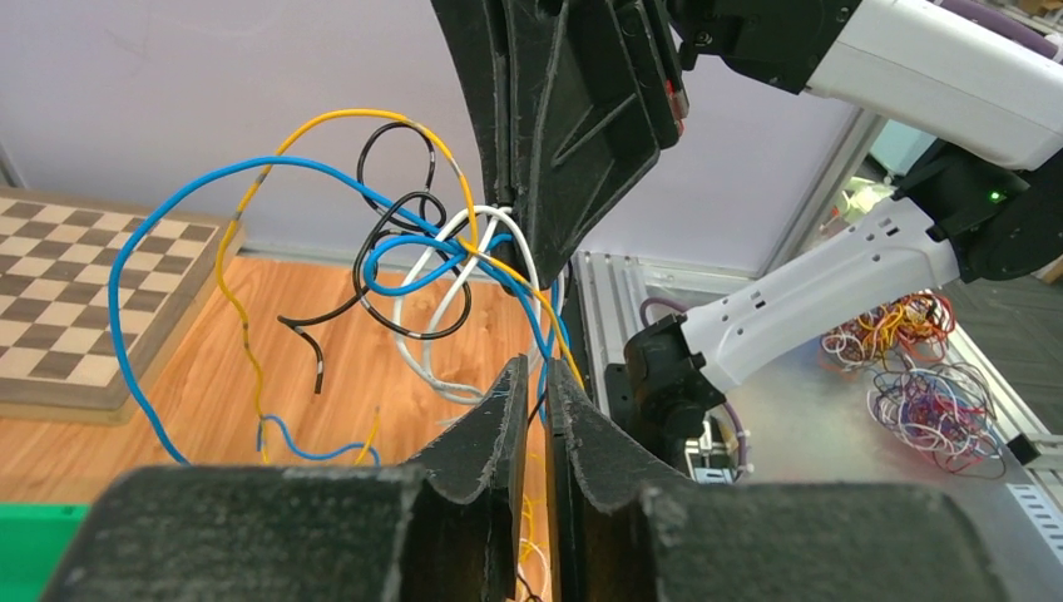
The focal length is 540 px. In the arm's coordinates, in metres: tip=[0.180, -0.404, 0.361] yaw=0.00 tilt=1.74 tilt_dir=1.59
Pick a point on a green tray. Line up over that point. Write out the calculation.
Green tray: at (38, 527)
Going straight down, the gripper lands: below the image
Offset right in the image ≈ -0.289 m
Offset up in the image ≈ 0.064 m
Image right, in the arm's axes = (cos(yaw), sin(yaw)) = (cos(0.00), sin(0.00)) = (1.000, 0.000)
Image up, in the arm's axes = (-sin(yaw), cos(yaw)) = (0.000, 1.000)
Move = offset right × image right + offset up × image up = -0.289 × (1.000, 0.000) + 0.064 × (0.000, 1.000) = (-0.289, 0.064) m
Target = tip + move = (0.180, -0.404) + (-0.289, 0.064) = (-0.109, -0.340) m
Length of the move = √((-0.289)² + 0.064²) = 0.296 m
Already lined up (within 0.02 m)? 0.296 ≥ 0.02, so no
